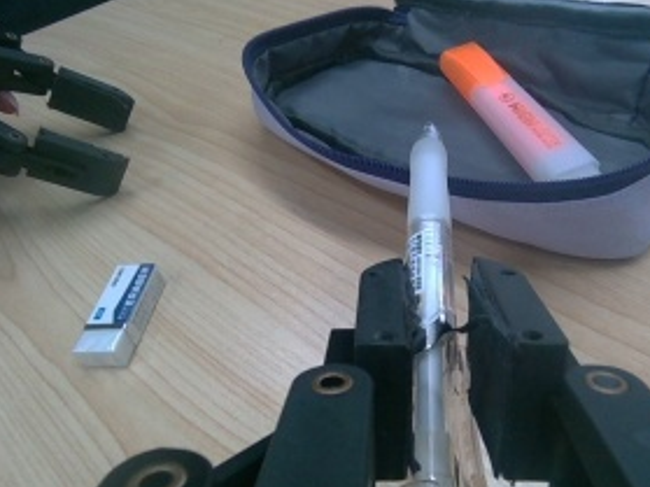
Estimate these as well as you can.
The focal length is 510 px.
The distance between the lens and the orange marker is 0.216 meters.
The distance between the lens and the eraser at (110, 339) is 0.185 meters.
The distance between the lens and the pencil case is 0.248 meters.
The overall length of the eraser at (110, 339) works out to 0.044 meters.
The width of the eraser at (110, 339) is 0.021 meters.
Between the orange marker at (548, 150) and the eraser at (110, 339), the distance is 0.189 meters.
